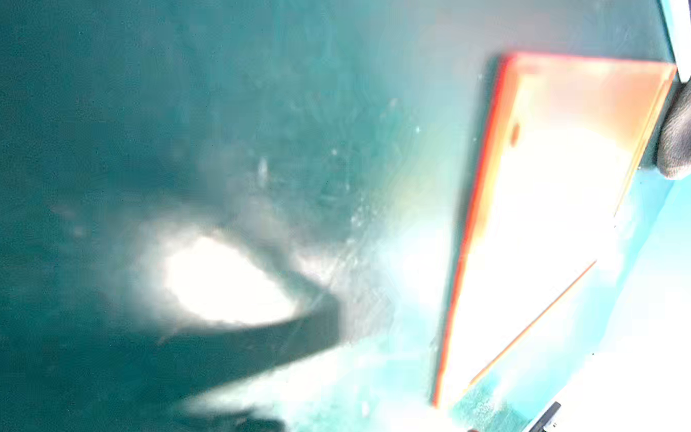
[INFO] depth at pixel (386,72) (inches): 3
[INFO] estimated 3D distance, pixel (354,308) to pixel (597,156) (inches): 7
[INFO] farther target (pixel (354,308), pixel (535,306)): pixel (535,306)
